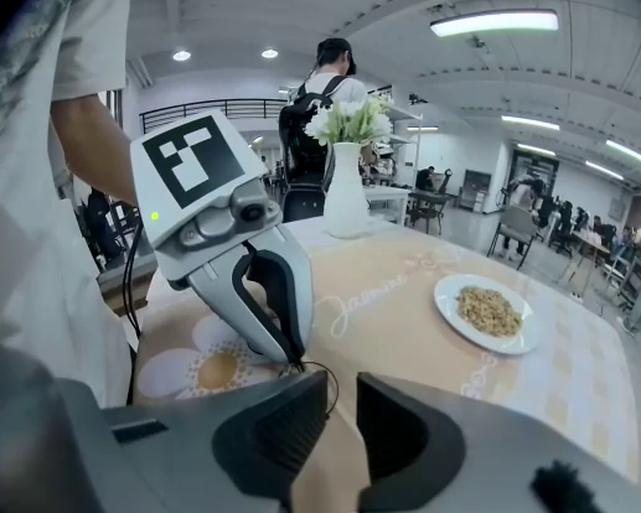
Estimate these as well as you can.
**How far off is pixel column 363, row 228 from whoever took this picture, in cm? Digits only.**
43.8

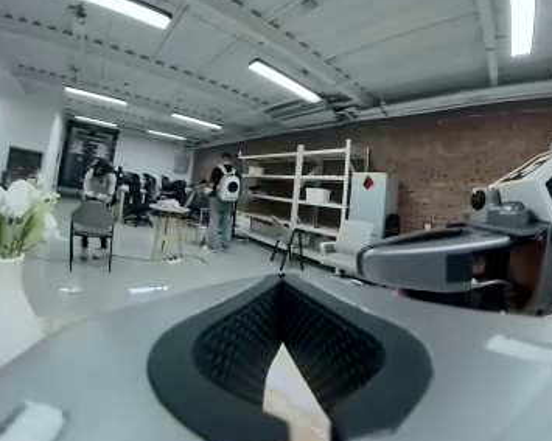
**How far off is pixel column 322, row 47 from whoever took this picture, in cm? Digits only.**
228.6

